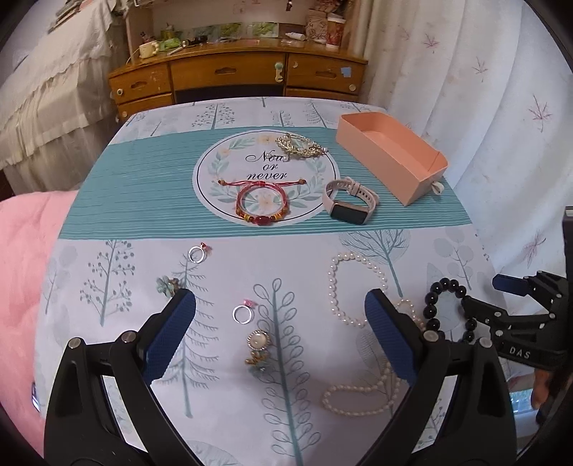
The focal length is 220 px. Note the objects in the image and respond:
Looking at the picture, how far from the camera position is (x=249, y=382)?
0.146 metres

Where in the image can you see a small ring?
(242,314)

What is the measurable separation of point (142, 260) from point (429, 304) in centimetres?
31.1

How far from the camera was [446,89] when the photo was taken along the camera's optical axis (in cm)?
35.9

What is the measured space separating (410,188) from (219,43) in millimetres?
1090

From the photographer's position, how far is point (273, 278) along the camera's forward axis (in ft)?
0.670

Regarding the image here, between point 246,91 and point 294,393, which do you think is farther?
point 246,91

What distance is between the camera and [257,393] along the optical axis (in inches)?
5.56

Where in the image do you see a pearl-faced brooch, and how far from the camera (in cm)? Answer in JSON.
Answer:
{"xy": [259, 350], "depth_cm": 16.2}

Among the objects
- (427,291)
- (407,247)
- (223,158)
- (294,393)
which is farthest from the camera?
(223,158)

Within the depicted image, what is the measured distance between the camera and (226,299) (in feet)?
0.620

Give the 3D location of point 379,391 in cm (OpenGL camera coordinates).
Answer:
(8.8, -14.9, -14.1)

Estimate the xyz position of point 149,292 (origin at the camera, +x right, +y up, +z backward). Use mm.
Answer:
(-131, -67, -184)

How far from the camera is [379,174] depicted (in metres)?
0.296

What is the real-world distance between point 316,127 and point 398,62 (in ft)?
1.779

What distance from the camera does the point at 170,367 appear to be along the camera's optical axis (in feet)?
0.476

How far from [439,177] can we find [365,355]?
28.6 centimetres

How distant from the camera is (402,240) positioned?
0.238 metres

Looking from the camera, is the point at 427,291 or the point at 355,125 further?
the point at 355,125
